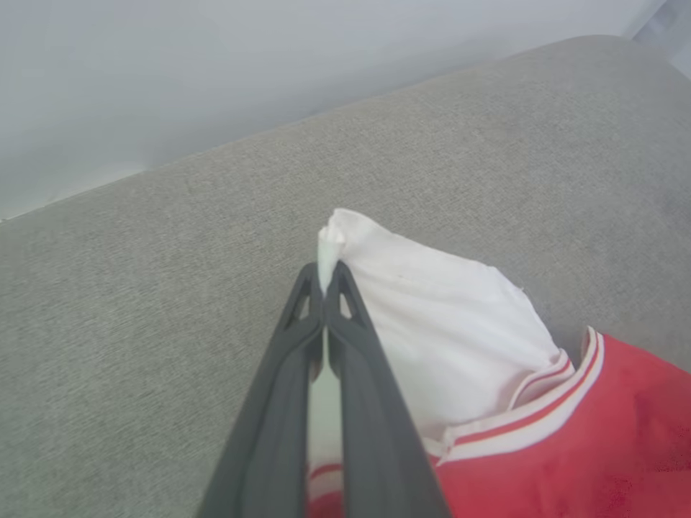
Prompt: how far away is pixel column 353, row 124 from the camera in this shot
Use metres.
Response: 0.304

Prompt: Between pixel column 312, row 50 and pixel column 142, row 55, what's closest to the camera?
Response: pixel column 142, row 55

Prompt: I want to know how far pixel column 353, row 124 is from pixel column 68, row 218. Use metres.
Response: 0.229

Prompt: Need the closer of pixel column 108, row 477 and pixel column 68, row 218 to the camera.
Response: pixel column 108, row 477

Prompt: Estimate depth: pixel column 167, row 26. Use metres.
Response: 0.319

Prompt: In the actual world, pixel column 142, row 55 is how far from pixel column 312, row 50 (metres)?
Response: 0.192

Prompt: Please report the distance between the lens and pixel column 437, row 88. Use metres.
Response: 0.342

